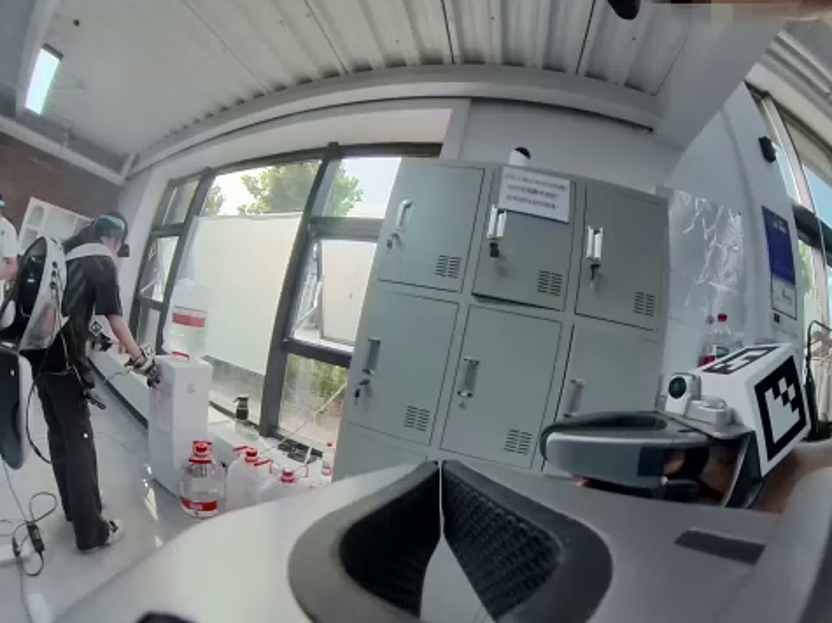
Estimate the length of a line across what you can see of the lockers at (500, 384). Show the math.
Actual size ≈ 27.0 cm
Edge pixels: (456, 375), (550, 395)
Size in pixels = √((550 - 456)² + (395 - 375)²) = 96 px
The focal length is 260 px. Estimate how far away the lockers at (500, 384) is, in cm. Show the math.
Depth = focal length × actual size / size in pixels = 260 × 27.0 / 96 = 73.1 cm
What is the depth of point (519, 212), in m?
0.720
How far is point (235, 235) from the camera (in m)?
1.960
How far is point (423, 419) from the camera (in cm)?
74.7
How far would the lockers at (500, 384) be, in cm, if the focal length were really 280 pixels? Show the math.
Depth = focal length × actual size / size in pixels = 280 × 27.0 / 96 = 78.8 cm
